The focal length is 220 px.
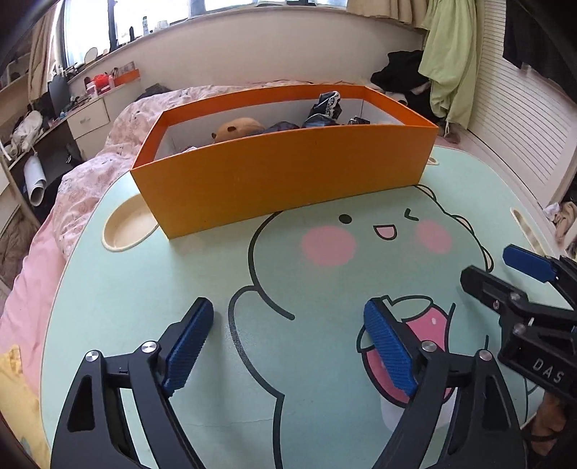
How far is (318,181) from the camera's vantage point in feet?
0.515

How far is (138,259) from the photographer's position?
0.478 feet

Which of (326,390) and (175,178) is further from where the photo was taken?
(175,178)

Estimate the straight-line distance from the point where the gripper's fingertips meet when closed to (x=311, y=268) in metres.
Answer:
0.025

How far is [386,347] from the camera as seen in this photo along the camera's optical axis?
0.083m

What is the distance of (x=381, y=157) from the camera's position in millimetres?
152

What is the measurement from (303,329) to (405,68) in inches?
52.35

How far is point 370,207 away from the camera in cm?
17.4

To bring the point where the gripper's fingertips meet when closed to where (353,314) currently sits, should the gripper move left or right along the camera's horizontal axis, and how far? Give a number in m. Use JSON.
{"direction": "right", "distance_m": 0.038}

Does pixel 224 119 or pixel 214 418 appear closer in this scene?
pixel 214 418

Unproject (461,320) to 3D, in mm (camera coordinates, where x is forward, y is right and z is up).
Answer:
(108, 117, -53)

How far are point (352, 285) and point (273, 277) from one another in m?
0.049

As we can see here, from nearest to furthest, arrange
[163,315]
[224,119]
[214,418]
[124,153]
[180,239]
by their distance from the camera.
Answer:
[214,418]
[163,315]
[180,239]
[224,119]
[124,153]

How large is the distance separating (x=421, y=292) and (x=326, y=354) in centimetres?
7.5

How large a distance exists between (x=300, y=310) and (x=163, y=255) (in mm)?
108

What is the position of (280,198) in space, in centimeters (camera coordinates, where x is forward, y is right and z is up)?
(16.1, -0.5, 3.2)

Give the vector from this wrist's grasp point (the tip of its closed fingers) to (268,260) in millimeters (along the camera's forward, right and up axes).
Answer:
(13, -12, 23)

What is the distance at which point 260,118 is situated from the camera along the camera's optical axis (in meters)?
0.218

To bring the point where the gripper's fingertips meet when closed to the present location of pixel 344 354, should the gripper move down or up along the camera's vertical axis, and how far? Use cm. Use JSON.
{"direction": "down", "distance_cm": 2.5}

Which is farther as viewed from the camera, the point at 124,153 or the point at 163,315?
the point at 124,153

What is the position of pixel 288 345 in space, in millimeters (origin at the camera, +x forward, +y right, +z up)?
(109, 1, -55)

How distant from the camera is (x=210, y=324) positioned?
111 mm

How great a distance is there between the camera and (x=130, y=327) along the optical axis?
0.111 meters

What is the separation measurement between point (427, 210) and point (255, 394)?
197 millimetres

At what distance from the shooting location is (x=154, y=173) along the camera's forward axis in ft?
0.370

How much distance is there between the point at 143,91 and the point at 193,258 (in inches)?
62.72

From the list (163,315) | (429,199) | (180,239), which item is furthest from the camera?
(429,199)
